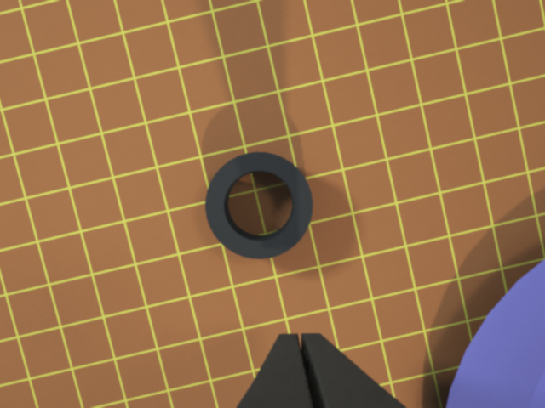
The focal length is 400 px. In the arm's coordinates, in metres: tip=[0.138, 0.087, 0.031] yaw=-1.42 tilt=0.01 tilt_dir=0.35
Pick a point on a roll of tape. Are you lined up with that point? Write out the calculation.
Roll of tape: pixel (248, 240)
Where the gripper would land: (292, 311)
Gap right in the picture ≈ -0.021 m
Gap up in the picture ≈ 0.041 m
Picture right, in the arm's axes = (cos(yaw), sin(yaw)) = (cos(-1.42), sin(-1.42)) = (0.150, -0.989)
Picture up, in the arm's axes = (-sin(yaw), cos(yaw)) = (0.989, 0.150)
Move = gap right · picture right + gap up · picture up = -0.021 · (0.150, -0.989) + 0.041 · (0.989, 0.150) = (0.037, 0.027) m
Target = tip + move = (0.138, 0.087) + (0.037, 0.027) = (0.175, 0.114) m
Length of the move = √(0.037² + 0.027²) = 0.046 m
Lined up (within 0.02 m)? 0.046 ≥ 0.02, so no
